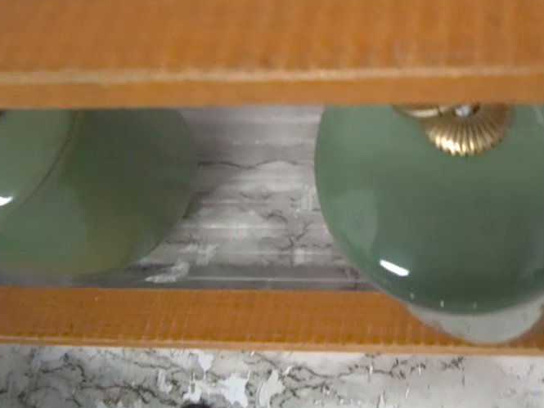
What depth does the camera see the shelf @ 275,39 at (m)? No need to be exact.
around 0.09 meters

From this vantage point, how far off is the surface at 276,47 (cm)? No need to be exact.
around 9 centimeters

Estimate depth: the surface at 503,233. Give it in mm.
around 115 millimeters

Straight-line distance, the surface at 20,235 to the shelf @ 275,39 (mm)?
around 137 millimeters

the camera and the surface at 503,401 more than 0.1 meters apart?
yes

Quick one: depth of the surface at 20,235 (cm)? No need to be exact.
around 20 centimeters

